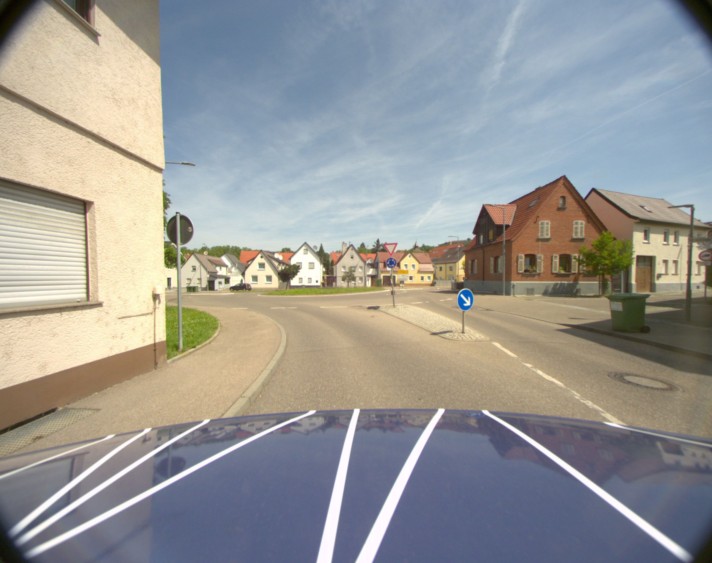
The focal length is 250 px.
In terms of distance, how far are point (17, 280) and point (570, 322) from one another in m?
14.0

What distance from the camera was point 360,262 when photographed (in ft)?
168

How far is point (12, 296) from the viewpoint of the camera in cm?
250

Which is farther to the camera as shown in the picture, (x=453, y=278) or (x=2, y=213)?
(x=453, y=278)

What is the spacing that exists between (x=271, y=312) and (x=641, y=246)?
29.6m

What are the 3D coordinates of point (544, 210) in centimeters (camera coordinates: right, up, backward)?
(1518, 596, -2034)

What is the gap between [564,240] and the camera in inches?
807

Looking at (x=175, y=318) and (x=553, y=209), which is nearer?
(x=175, y=318)

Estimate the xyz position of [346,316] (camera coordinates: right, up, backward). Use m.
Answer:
(-0.50, -1.53, -11.87)

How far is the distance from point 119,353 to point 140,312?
610mm

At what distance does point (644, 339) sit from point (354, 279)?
1527 inches

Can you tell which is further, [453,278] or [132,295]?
[453,278]

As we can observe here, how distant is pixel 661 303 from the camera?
622 inches

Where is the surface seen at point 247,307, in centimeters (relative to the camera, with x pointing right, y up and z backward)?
(-715, -152, -1627)

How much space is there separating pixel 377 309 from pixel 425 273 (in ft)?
141

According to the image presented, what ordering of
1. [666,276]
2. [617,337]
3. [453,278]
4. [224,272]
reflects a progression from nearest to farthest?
[617,337] < [666,276] < [224,272] < [453,278]

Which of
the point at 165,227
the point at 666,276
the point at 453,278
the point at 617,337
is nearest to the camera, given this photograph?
the point at 165,227

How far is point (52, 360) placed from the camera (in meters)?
2.75

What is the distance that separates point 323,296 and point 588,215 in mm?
22943

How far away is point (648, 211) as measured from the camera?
23.1m

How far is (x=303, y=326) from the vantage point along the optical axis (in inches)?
377

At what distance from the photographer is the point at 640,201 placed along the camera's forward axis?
2498 centimetres

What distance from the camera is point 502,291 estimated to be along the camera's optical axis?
22.1 meters
